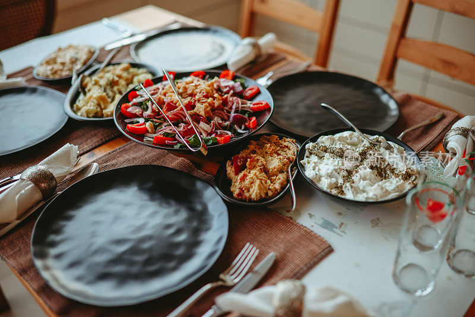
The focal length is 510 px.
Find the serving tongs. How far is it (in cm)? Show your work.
Position in the image: (193, 126)
Opposite edges: (162, 68), (203, 154)
Size in pixels = √((203 − 162)² + (154 − 68)²) = 95 px
Actual size ≈ 14.5 cm
Distance = focal length × actual size / size in pixels = 510 × 14.5 / 95 = 77.8 cm
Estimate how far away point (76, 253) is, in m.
0.681
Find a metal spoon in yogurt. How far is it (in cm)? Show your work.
Position in the image: (357, 130)
Opposite edges: (320, 104), (399, 156)
Size in pixels = √((399 − 320)² + (156 − 104)²) = 95 px
Actual size ≈ 14.7 cm
Distance = focal length × actual size / size in pixels = 510 × 14.7 / 95 = 78.9 cm
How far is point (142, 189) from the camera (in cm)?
77.4
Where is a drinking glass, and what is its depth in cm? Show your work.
Position in the image: (426, 234)
Opposite edges: (409, 292), (441, 182)
Size in pixels = √((441 − 409)² + (292 − 182)²) = 115 px
Actual size ≈ 14.1 cm
Distance = focal length × actual size / size in pixels = 510 × 14.1 / 115 = 62.5 cm
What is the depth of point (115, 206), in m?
0.746
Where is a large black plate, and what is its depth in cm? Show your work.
Position in the image: (129, 234)
Opposite edges: (33, 256), (227, 215)
Size in pixels = √((227 − 33)² + (256 − 215)²) = 198 px
Actual size ≈ 27.1 cm
Distance = focal length × actual size / size in pixels = 510 × 27.1 / 198 = 69.8 cm
